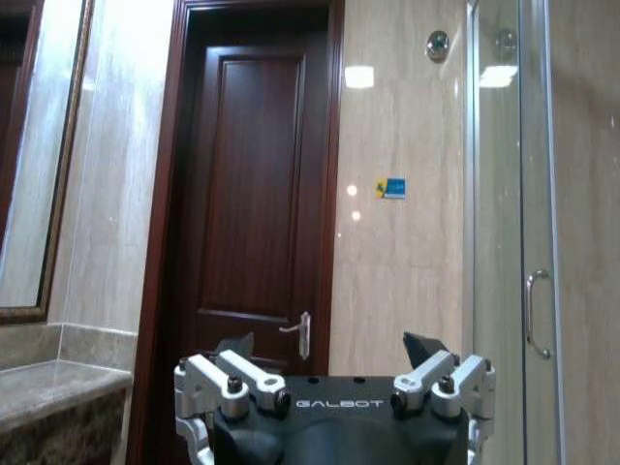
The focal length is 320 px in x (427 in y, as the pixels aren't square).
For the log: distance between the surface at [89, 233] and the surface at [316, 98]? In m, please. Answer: Roughly 1.15 m.
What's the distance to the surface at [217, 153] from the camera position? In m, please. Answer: Roughly 1.53 m.
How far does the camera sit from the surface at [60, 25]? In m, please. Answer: Roughly 1.64 m.
